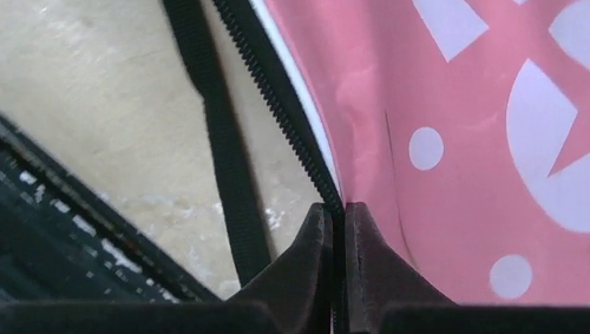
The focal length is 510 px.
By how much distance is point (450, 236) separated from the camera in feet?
0.84

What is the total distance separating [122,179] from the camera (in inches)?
10.70

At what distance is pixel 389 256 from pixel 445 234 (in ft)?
0.55

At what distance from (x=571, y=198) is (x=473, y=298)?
0.07 meters

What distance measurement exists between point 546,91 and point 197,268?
0.20 meters

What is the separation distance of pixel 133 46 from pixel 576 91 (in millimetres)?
221

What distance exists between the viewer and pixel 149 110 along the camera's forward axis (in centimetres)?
26.2

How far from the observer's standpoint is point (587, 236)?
0.27m

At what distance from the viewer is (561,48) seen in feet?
0.80

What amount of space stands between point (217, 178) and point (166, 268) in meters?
0.06

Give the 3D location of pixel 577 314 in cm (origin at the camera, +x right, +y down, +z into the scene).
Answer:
(1.9, 1.0, 3.3)

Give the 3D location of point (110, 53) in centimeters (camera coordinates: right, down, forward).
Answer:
(-8.8, -5.5, 25.5)

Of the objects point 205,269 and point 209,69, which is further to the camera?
point 205,269

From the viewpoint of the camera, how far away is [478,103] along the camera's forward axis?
0.810ft

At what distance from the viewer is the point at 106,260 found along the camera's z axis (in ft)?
0.92

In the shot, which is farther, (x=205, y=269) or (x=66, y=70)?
(x=205, y=269)

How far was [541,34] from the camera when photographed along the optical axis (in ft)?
0.79

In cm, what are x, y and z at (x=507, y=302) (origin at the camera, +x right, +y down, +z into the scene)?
(11.6, 7.4, 26.9)

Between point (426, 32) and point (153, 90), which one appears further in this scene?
point (153, 90)

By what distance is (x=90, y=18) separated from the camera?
0.822 feet
